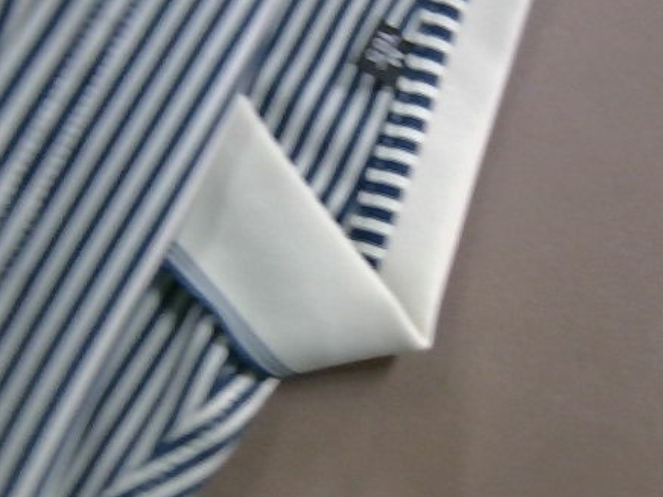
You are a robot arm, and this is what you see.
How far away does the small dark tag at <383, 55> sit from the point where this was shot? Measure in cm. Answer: 19.0
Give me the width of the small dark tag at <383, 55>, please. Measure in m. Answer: 0.011
